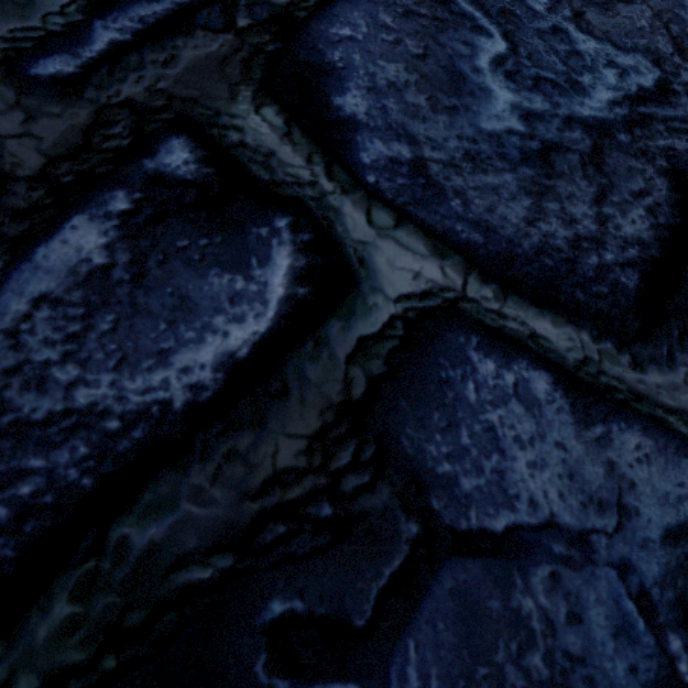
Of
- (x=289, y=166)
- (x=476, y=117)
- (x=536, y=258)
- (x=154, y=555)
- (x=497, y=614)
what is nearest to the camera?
(x=154, y=555)

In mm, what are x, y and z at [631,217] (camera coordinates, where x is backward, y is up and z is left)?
(-711, 183, -415)

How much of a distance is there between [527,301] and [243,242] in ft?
1.13

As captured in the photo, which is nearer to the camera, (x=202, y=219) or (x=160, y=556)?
(x=160, y=556)

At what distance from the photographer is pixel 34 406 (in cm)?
41

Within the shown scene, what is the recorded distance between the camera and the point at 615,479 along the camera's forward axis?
0.52m

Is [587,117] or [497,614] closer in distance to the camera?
[497,614]

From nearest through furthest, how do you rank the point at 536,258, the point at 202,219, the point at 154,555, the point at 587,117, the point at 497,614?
the point at 154,555 → the point at 497,614 → the point at 202,219 → the point at 536,258 → the point at 587,117

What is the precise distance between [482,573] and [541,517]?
0.29ft

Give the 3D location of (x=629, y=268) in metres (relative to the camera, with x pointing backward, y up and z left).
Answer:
(-0.67, 0.10, -0.39)

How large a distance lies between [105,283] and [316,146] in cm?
31

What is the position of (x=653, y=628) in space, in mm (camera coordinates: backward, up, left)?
(-468, -269, -294)

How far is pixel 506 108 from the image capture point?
29.3 inches

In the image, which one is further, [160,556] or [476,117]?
[476,117]

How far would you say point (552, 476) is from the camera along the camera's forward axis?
1.66 feet

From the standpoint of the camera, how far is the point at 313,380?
1.58 feet

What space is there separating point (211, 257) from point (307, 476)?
0.25 m

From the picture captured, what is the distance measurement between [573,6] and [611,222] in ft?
1.72

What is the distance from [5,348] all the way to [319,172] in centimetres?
39

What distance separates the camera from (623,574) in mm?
482

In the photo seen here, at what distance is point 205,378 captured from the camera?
455 millimetres

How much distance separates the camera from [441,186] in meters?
0.64

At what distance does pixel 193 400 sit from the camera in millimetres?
444
